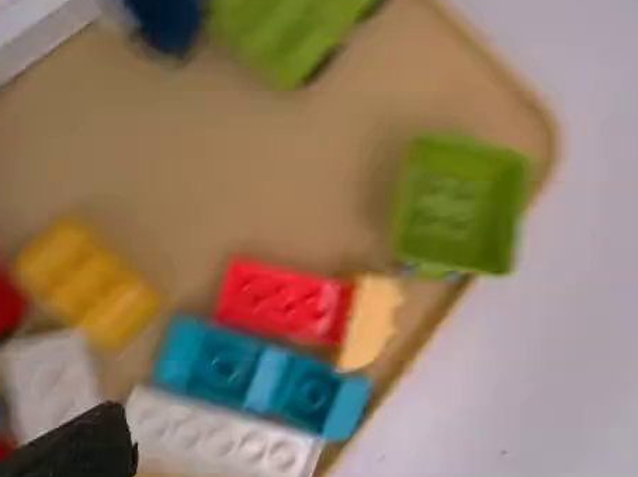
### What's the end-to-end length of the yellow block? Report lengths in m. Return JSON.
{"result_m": 0.062}

